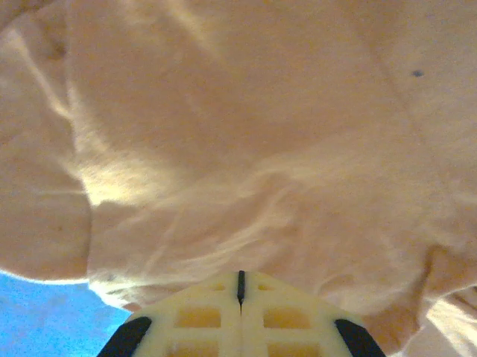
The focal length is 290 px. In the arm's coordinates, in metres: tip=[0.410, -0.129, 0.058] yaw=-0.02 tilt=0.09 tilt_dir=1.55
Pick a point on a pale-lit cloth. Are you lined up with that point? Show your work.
Pale-lit cloth: pixel (246, 149)
Going straight down, the gripper lands at: (242, 205)
Offset right in the picture ~ 0.001 m
Offset up in the picture ~ 0.027 m
Picture right, in the arm's axes = (cos(yaw), sin(yaw)) = (cos(-0.02), sin(-0.02)) = (1.000, -0.020)
Picture up, in the arm's axes = (-sin(yaw), cos(yaw)) = (0.020, 1.000)
Move = offset right * picture right + offset up * picture up = 0.001 * (1.000, -0.020) + 0.027 * (0.020, 1.000) = (0.002, 0.027) m
Target = tip + move = (0.410, -0.129) + (0.002, 0.027) = (0.412, -0.102) m
Length of the move = sqrt(0.002**2 + 0.027**2) = 0.027 m
Lined up (within 0.02 m)? 0.027 >= 0.02, so no
